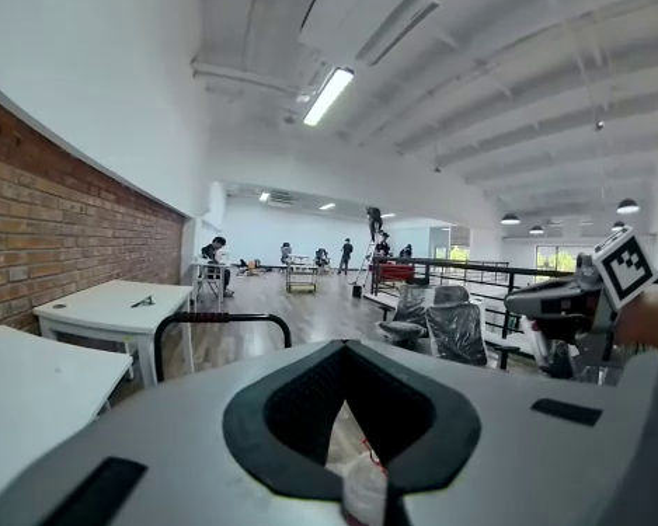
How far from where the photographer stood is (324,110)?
2.244 metres

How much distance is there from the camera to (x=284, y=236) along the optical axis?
554.6 cm

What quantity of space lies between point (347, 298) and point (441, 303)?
306.9 cm

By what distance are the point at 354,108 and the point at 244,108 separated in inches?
69.73

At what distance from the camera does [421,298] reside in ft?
8.478

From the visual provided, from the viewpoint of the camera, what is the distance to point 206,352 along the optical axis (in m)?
1.863

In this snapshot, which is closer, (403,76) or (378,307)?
(403,76)

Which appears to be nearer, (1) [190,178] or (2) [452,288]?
(2) [452,288]

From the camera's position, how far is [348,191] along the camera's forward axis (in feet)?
13.167

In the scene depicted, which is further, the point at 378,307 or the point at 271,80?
the point at 378,307

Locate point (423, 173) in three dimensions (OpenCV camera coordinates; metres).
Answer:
(2.306, -2.175, 4.605)

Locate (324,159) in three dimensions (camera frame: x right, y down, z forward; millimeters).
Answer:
(-92, -1999, 3775)

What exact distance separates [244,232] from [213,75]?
396.8cm

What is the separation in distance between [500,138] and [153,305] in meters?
5.562

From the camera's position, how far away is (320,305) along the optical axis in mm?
3976

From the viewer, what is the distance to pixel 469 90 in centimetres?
214.5

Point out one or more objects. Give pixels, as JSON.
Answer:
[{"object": "jug", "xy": [357, 477]}]

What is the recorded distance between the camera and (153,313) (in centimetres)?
78.9
